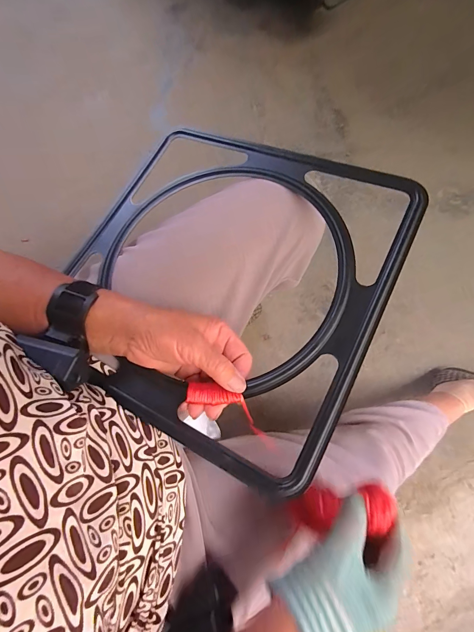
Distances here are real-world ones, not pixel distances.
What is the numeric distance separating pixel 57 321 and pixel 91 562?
189mm

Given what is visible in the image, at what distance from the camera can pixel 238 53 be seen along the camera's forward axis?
1126 millimetres

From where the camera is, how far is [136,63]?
1.146m

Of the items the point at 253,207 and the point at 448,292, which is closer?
the point at 253,207

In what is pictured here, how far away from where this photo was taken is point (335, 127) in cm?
95.9

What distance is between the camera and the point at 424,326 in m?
0.875

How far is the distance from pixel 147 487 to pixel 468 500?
835 mm

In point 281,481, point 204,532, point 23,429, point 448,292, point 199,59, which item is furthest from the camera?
point 199,59

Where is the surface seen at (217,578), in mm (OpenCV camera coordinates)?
(-19, 249, 302)

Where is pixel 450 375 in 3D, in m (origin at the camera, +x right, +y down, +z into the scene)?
(0.512, 0.143, 0.763)

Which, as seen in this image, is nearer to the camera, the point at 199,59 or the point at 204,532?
the point at 204,532

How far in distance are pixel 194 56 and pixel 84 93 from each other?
510 mm

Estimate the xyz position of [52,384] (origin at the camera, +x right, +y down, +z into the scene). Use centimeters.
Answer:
(-14.2, 5.3, 24.4)

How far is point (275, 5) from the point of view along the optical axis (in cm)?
110.7

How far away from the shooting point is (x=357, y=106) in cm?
102.1

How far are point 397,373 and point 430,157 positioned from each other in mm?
670

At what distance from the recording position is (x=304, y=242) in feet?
1.260

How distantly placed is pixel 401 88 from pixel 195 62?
69.7 centimetres

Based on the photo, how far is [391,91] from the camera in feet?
3.260

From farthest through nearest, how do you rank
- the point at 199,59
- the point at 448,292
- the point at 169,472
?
the point at 199,59, the point at 448,292, the point at 169,472

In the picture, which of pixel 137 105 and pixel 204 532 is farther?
pixel 137 105

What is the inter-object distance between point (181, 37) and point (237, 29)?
203 mm

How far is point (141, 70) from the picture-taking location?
116.3 cm
